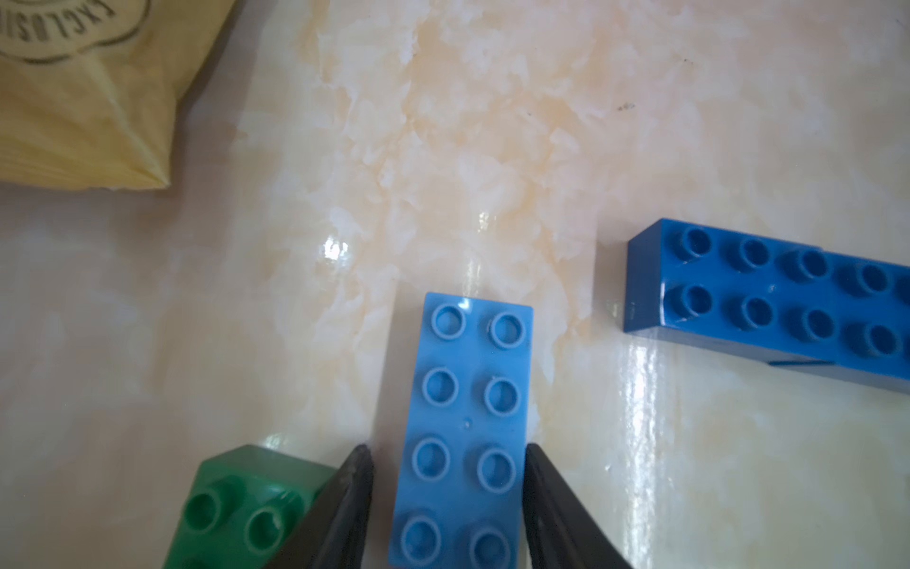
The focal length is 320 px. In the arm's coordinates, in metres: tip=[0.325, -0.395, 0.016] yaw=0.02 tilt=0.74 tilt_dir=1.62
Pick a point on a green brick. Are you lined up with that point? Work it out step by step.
Green brick: pixel (254, 490)
Going straight down, the gripper lands at: (449, 458)
Offset right in the image ≈ -0.050 m
Offset up in the image ≈ -0.003 m
Image right, in the arm's axes = (cos(yaw), sin(yaw)) = (cos(0.02), sin(0.02)) = (1.000, 0.020)
Image up, in the arm's axes = (-sin(yaw), cos(yaw)) = (-0.020, 1.000)
Move = offset right × image right + offset up × image up = -0.050 × (1.000, 0.020) + (-0.003) × (-0.020, 1.000) = (-0.050, -0.004) m
New position = tip + move = (0.325, -0.395) + (-0.050, -0.004) = (0.275, -0.399) m
Distance to move = √((-0.050)² + (-0.004)²) = 0.050 m
Lined up (within 0.02 m)? 0.050 ≥ 0.02, so no
